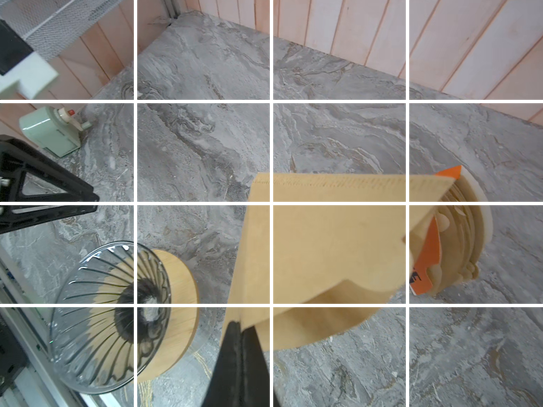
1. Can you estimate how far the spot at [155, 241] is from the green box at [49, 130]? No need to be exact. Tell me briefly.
Estimated: 30cm.
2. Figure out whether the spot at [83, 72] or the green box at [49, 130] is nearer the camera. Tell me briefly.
The green box at [49, 130] sits closer.
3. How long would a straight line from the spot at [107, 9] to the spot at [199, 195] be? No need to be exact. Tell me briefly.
They're about 42cm apart.
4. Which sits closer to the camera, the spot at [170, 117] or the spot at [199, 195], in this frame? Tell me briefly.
The spot at [199, 195] is nearer.
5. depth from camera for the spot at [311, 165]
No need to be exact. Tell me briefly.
44cm from the camera.
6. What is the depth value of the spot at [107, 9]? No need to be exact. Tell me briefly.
That's 44cm.
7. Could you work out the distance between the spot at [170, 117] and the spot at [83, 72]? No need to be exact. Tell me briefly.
30cm or so.
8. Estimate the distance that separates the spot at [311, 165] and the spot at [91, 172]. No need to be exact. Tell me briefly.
approx 44cm
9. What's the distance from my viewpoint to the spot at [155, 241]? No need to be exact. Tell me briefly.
The camera is 39cm from the spot at [155, 241].
